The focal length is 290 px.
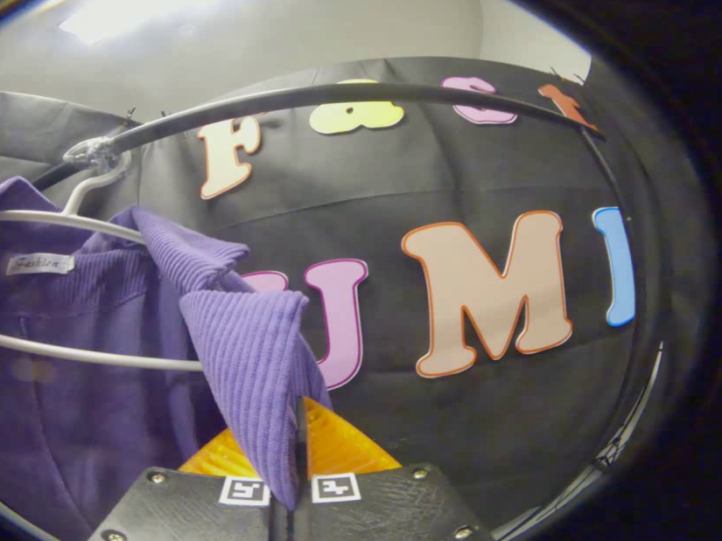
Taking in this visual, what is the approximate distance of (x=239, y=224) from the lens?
0.564 metres

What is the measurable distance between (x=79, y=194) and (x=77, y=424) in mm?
180

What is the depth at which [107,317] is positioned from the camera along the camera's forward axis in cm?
12.4

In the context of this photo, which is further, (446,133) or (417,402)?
(446,133)

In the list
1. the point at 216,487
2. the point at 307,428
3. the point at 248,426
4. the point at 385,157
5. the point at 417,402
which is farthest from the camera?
the point at 385,157

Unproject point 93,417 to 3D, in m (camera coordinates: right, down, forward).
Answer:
(-0.162, 0.110, 0.092)

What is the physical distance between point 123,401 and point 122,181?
0.790 meters

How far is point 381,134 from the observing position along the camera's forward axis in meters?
0.553

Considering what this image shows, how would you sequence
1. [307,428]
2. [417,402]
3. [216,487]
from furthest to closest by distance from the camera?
1. [417,402]
2. [307,428]
3. [216,487]

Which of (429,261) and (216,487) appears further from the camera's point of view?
(429,261)

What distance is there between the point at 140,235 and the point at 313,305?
392 millimetres

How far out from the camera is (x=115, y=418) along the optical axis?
0.104m

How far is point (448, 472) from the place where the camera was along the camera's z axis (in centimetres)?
41.9

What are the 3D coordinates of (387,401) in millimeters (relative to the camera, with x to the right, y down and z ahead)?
(63, 272, 472)

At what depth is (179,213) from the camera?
1.958 ft

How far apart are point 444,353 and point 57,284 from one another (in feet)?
1.721

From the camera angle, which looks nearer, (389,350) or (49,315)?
(49,315)

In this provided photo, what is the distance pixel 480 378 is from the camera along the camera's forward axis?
1.503 feet

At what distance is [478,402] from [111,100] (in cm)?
137.6

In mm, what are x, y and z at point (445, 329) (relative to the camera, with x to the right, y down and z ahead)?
(152, 113, 466)

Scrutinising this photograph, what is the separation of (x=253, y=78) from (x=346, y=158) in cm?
60.0

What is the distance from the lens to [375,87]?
158 millimetres

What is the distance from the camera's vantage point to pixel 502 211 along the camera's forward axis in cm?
48.2
